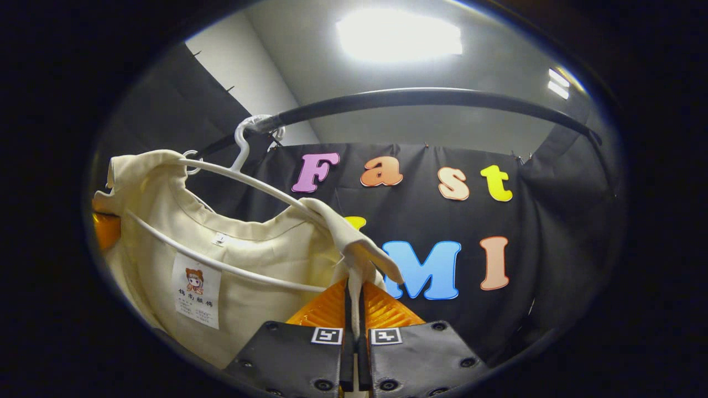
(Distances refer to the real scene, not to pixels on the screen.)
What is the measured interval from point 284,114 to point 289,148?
1.14m

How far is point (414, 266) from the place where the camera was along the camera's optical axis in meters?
0.63

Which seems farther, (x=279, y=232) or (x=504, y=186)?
(x=504, y=186)

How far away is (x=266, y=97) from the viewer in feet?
5.01

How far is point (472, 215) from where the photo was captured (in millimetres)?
695

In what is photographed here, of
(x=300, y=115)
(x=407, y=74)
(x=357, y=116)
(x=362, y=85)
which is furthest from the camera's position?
(x=357, y=116)

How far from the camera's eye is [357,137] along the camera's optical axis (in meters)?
2.46

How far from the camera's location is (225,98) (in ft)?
2.37

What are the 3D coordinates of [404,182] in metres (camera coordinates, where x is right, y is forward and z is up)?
(0.247, 0.869, 0.118)

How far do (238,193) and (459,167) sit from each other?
129.2cm

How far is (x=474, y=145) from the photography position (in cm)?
209.2

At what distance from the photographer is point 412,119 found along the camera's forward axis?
200.3 centimetres

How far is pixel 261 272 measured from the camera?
0.14 meters

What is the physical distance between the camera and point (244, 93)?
125.0cm

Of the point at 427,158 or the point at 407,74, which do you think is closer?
the point at 427,158

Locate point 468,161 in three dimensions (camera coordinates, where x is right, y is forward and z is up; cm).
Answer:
(67.7, 87.6, 28.5)

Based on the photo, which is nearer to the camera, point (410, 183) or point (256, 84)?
point (410, 183)

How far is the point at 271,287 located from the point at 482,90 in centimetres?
26.3

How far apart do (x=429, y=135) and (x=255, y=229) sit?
8.409 feet

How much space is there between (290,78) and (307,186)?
1869 mm

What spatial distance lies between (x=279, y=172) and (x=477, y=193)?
45.61 inches

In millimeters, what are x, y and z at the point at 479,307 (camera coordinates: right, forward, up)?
(507, 470, -482)

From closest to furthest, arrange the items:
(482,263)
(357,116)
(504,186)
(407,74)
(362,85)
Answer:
(482,263), (504,186), (407,74), (362,85), (357,116)
